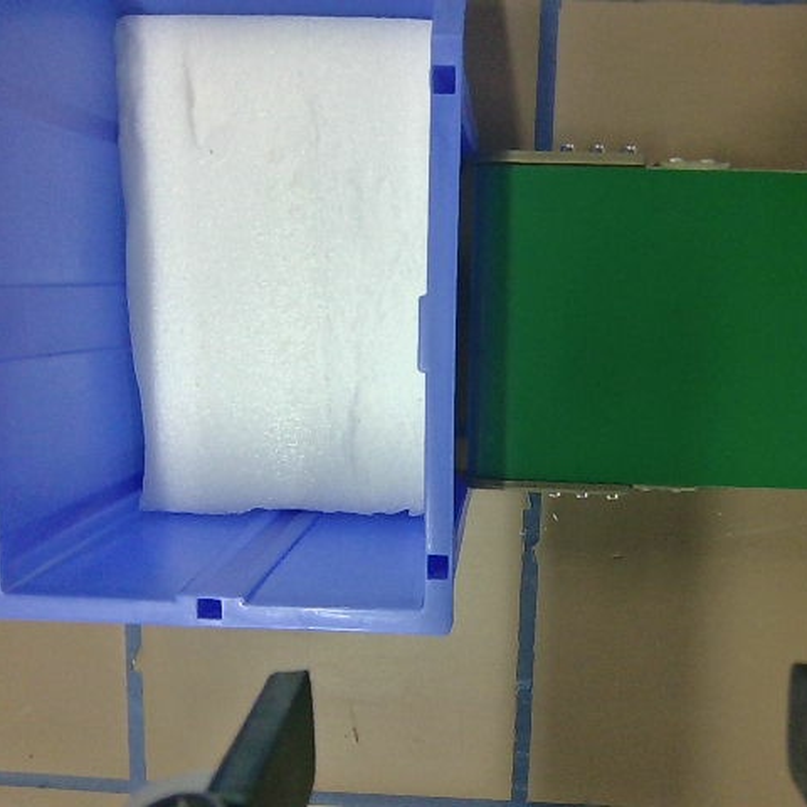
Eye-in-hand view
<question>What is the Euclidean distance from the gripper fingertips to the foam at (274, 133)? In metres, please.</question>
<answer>around 0.326m</answer>
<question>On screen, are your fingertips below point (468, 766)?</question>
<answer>no</answer>
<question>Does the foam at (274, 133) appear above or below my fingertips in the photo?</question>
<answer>above</answer>
